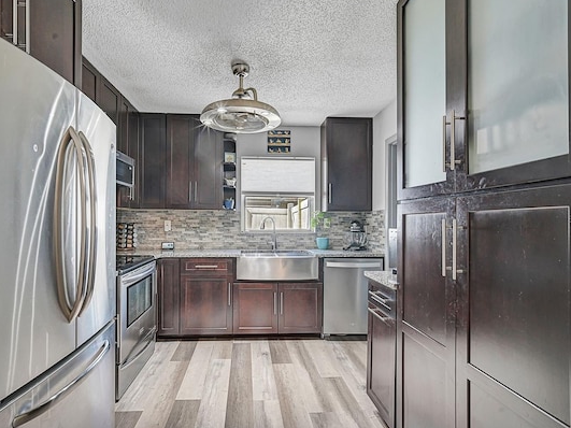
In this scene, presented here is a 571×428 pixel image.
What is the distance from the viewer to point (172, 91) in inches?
123

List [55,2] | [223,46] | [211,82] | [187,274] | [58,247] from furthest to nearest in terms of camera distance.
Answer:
[187,274] > [211,82] > [223,46] > [55,2] > [58,247]

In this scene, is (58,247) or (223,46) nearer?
(58,247)

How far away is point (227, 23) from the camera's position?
203 cm

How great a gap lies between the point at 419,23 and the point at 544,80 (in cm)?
93

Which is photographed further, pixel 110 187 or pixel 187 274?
pixel 187 274

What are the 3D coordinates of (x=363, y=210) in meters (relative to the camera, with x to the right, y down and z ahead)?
(0.93, -0.04, 4.01)

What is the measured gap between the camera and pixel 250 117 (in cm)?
237

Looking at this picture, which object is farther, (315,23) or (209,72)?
(209,72)

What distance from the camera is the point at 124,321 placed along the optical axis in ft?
7.46

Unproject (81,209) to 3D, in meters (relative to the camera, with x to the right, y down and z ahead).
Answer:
(-0.76, -0.02, 1.16)

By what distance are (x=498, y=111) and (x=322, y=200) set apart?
309 cm

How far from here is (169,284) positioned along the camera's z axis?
11.0 ft

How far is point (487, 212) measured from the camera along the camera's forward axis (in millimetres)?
1154

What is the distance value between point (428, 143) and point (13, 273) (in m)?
1.67

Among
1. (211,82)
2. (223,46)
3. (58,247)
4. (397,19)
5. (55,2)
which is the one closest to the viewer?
(58,247)

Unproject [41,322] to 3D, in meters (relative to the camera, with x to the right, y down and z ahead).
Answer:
(-0.78, 0.35, 0.98)

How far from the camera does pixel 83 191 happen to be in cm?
116

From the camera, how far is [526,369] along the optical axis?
0.98 metres

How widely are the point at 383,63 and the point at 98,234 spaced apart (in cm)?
239

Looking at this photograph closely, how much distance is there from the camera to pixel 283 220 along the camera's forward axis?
166 inches

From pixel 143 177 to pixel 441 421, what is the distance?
351 centimetres

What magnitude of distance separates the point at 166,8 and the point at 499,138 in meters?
1.85
